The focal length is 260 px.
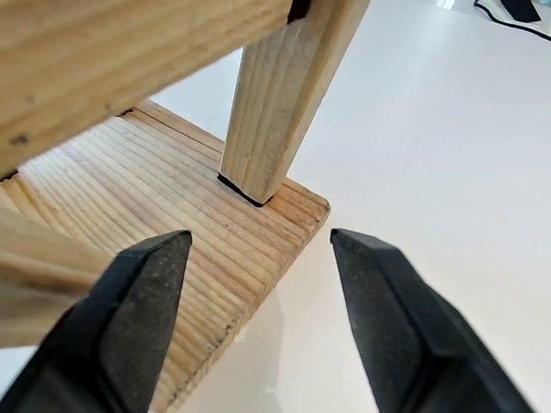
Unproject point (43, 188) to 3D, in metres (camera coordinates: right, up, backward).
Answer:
(-0.150, 0.021, -0.172)

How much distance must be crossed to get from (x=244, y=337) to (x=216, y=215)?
0.235 ft

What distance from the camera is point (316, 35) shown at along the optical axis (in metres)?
0.094

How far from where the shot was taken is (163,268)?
0.080 m

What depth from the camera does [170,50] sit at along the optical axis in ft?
0.210

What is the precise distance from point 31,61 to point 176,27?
0.031 metres

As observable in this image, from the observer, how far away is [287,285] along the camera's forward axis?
0.153 meters

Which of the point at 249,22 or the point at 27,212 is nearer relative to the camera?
the point at 249,22

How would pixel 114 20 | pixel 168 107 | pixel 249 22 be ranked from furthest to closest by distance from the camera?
pixel 168 107, pixel 249 22, pixel 114 20

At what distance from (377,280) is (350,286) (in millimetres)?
19

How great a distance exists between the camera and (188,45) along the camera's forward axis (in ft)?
0.217

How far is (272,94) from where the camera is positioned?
0.119 metres

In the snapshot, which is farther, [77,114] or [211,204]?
[211,204]

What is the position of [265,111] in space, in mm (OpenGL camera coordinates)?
(-3, 53, -126)

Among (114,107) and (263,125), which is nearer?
(114,107)

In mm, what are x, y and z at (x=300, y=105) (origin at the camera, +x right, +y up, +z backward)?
(13, 51, -114)

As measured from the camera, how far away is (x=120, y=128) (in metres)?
0.204

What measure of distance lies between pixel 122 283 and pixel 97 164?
0.157 m

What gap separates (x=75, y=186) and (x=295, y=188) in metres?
0.145

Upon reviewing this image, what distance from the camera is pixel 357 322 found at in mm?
78

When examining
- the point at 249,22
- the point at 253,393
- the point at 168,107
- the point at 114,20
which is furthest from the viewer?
the point at 168,107

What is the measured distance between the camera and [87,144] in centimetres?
19.3

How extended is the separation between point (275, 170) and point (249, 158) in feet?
0.059
